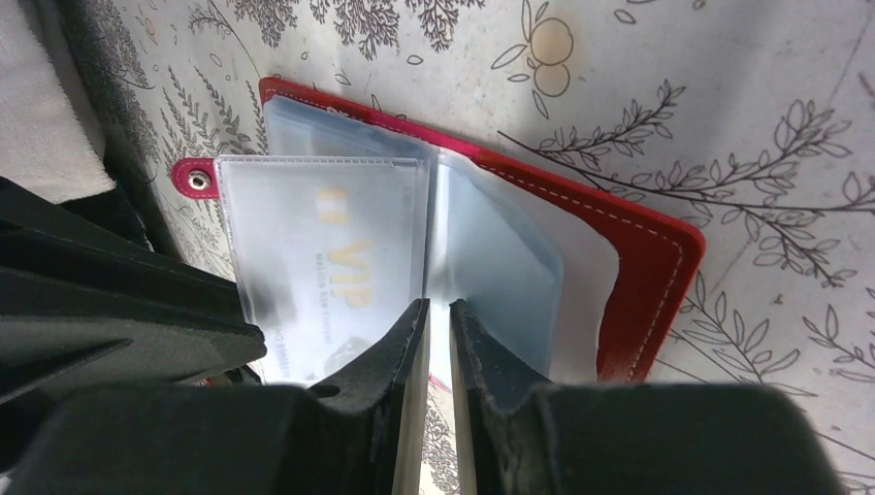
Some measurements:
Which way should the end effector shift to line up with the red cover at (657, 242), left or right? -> I'd say right.
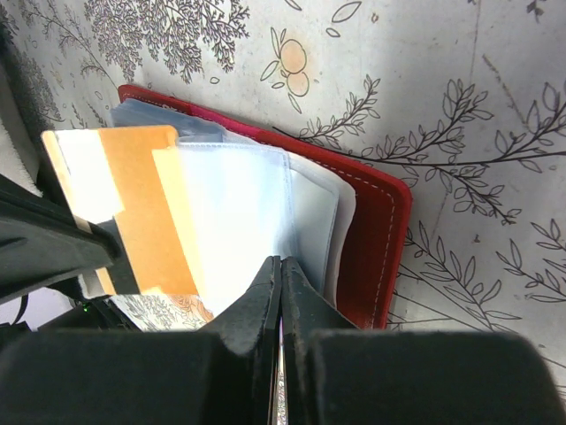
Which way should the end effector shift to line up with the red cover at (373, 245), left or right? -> I'd say right.
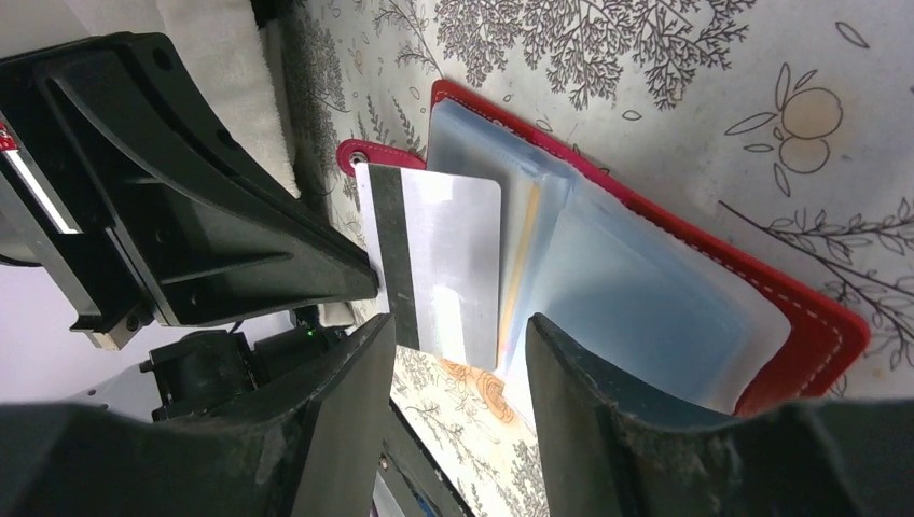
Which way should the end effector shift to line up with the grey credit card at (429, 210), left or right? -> I'd say left.
